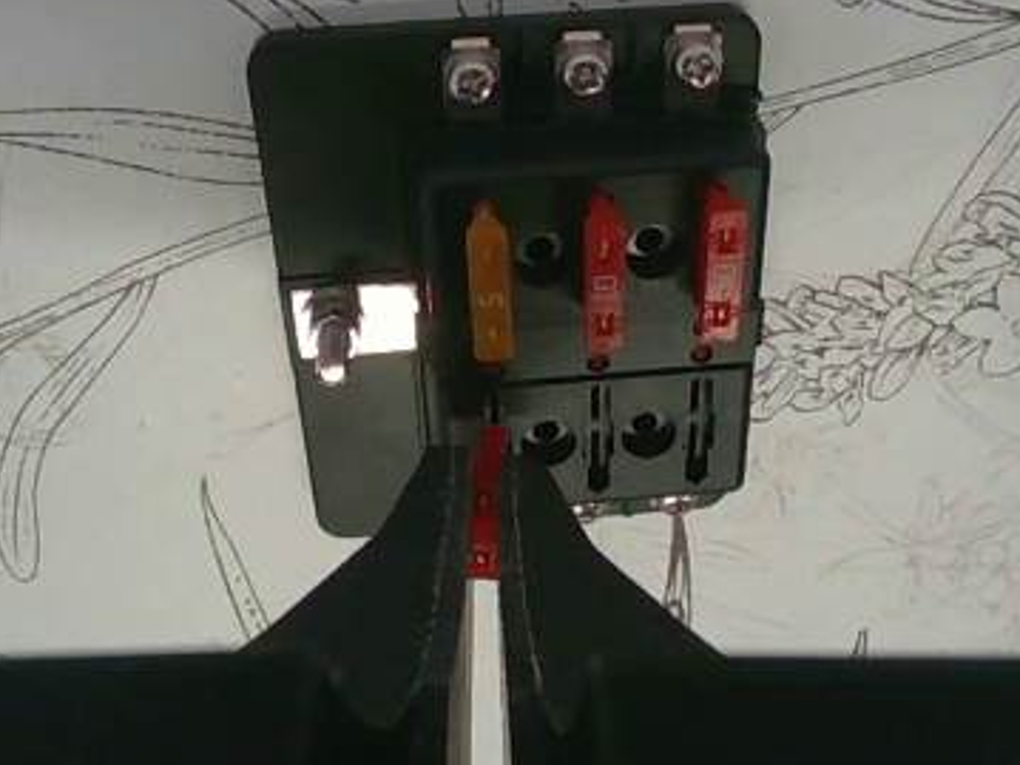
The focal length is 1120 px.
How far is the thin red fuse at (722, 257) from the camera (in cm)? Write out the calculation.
True size ≈ 2.1 cm
Endpoints: (717, 343), (727, 193)
Size in pixels = √((727 − 717)² + (343 − 193)²) = 150 px
Distance from the camera = focal length × true size ÷ size in pixels = 1120 × 2.1 ÷ 150 = 15.7 cm
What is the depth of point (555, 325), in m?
0.154
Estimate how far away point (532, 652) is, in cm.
8.0
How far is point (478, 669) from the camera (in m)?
0.083
